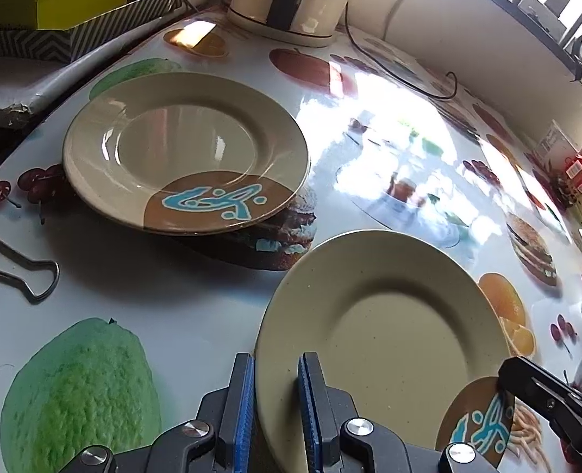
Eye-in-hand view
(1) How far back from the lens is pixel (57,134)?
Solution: The camera is 17.5 centimetres from pixel (57,134).
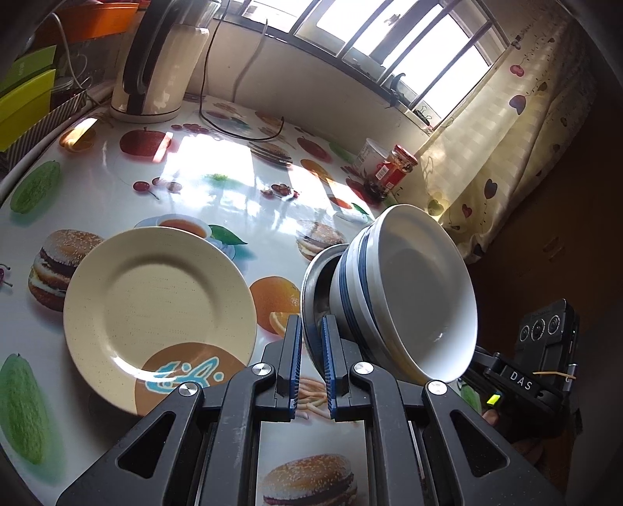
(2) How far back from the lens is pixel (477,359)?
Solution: The camera is 13.4 centimetres from pixel (477,359).
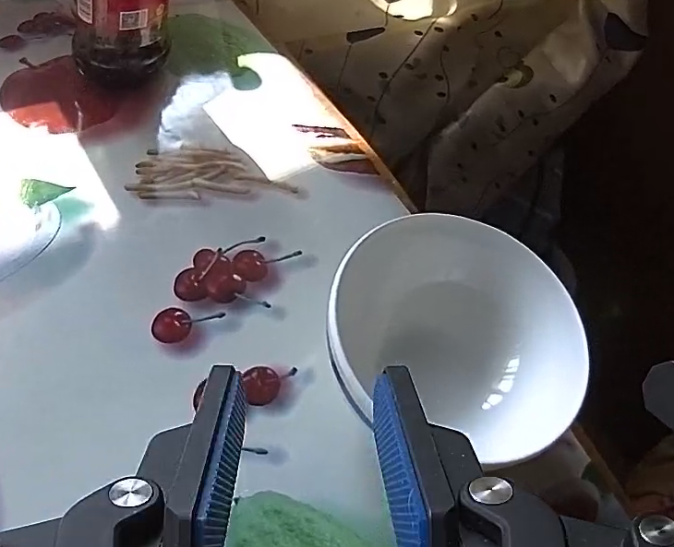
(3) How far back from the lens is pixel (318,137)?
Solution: The camera is 33.9 centimetres from pixel (318,137).
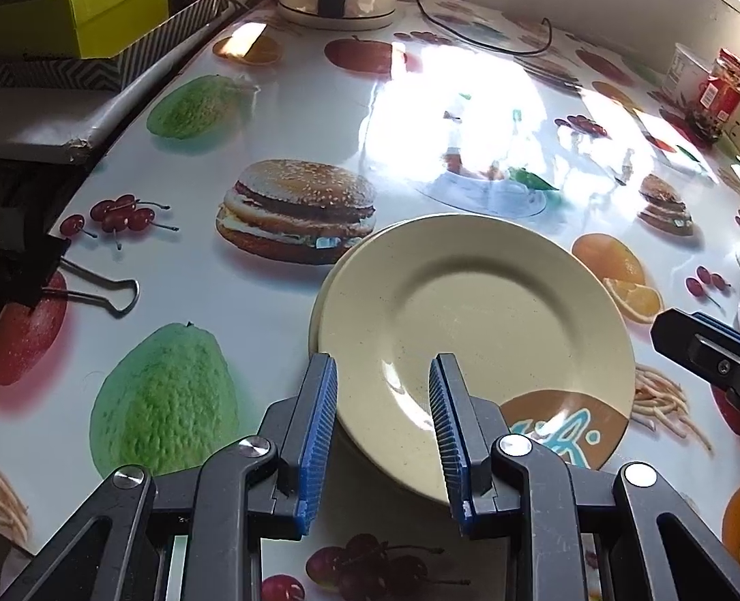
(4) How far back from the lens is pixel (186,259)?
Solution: The camera is 21.4 centimetres from pixel (186,259).
